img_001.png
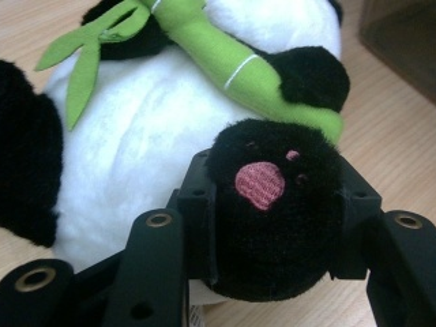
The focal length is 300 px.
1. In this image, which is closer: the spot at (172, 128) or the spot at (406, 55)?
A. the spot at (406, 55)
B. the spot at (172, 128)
B
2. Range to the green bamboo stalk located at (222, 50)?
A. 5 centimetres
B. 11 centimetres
B
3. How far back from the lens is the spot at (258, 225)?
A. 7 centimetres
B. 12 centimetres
A
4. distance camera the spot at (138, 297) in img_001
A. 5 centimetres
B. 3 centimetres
A
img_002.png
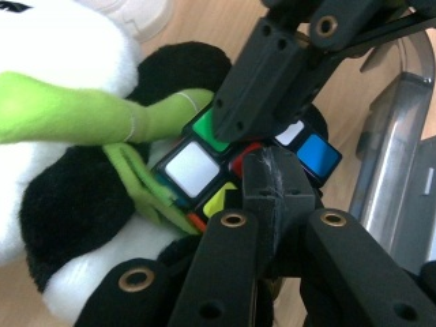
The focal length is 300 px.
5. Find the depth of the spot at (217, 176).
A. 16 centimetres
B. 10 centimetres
B
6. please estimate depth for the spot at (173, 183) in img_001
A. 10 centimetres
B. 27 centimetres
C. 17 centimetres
A
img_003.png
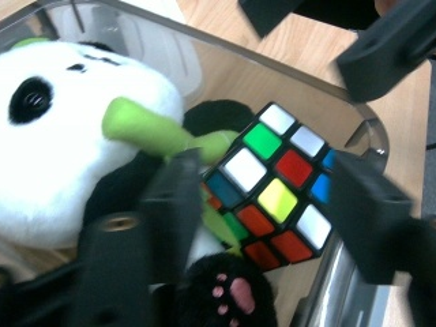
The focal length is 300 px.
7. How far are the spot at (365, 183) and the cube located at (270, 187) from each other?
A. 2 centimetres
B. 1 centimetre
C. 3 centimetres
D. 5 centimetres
D
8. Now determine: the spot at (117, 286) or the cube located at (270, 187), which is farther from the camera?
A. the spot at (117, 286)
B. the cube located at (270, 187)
B
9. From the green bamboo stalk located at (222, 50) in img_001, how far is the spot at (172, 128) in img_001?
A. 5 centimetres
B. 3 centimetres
B
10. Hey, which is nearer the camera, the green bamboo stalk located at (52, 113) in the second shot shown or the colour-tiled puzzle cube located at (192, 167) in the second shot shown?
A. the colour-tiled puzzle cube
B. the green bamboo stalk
B
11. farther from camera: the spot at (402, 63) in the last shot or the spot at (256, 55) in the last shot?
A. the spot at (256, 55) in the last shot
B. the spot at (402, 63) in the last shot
A
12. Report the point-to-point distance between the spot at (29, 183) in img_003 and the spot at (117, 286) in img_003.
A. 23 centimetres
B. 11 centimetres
B
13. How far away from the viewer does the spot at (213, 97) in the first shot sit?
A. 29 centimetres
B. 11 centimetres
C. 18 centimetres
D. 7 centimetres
B
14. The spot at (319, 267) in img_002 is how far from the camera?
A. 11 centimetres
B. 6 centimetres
B
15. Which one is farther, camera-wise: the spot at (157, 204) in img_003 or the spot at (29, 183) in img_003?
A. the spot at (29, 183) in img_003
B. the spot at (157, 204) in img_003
A
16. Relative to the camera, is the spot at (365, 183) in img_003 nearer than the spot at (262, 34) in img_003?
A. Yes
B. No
A
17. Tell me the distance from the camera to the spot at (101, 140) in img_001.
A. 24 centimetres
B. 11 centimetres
B
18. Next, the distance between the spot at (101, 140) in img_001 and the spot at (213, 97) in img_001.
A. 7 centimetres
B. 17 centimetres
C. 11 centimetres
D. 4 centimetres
D
